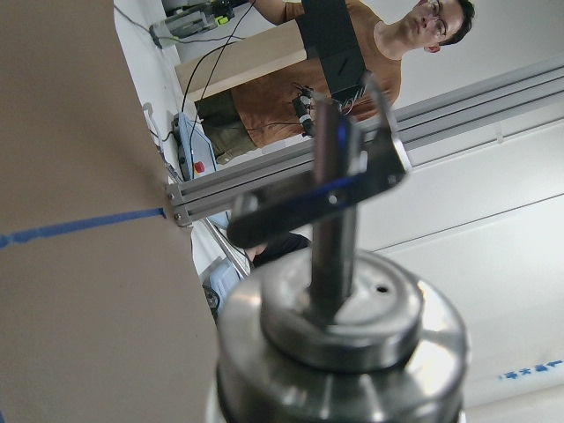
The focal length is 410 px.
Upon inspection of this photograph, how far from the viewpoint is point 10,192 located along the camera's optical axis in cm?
33.5

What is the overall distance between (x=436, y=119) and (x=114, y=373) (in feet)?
1.67

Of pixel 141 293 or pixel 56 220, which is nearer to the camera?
pixel 56 220

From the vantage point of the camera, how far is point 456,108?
0.57m

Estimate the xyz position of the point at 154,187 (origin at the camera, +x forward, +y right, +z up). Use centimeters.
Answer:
(59.9, -18.9, 3.4)

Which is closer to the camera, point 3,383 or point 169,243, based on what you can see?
point 3,383

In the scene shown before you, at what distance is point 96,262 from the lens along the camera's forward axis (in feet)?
1.36

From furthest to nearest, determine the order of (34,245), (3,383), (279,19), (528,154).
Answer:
(528,154) → (279,19) → (34,245) → (3,383)

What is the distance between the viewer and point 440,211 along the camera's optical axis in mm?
2443

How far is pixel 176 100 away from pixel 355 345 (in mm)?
1149

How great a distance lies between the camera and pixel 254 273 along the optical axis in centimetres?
18.0

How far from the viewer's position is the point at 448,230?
2.44m

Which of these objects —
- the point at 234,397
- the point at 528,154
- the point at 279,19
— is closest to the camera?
the point at 234,397

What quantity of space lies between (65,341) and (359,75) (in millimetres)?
1071

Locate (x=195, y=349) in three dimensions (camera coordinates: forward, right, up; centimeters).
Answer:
(56.6, -12.2, -19.3)

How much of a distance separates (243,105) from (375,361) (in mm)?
1527

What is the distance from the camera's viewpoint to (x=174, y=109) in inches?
44.24

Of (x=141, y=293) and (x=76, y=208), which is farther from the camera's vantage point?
(x=141, y=293)

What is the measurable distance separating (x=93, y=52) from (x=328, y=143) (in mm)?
526

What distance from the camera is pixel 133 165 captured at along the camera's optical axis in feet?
1.84

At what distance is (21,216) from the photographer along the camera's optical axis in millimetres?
339

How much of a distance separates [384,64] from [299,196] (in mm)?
1615

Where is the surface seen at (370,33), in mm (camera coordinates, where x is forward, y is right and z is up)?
(1592, 342, 692)
